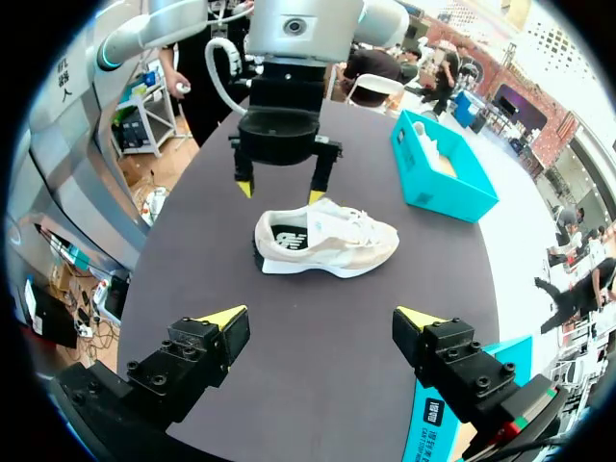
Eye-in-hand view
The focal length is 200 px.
Is the distance from the camera to point x=231, y=218 greater than the distance to the white shoe near x=327, y=242?
A) No B) Yes

B

Need the farther of point x=386, y=91 and point x=393, y=243 from the camera.
A) point x=393, y=243 B) point x=386, y=91

B

How far away does point x=294, y=219 sit from the point where this was shot?
A) 18 cm B) 37 cm

B

how far away is point x=401, y=400 from the camera in this shot
A) 16 cm B) 28 cm C) 51 cm

B

Give me the direct distance from point x=401, y=400 to the white shoe near x=327, y=242.
A) 23 cm B) 36 cm C) 54 cm

B

